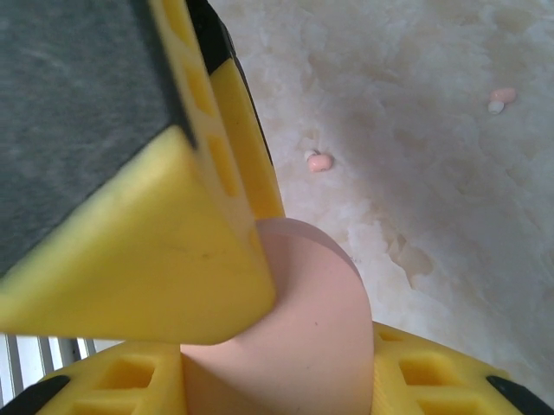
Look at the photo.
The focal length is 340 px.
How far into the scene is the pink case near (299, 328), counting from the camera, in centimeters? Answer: Approx. 6.6 cm.
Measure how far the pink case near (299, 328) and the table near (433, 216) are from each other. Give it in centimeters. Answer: Approx. 26.0 cm.
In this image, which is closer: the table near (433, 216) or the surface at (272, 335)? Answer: The surface at (272, 335).
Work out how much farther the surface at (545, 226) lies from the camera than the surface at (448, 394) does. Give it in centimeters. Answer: Approx. 21.7 cm.
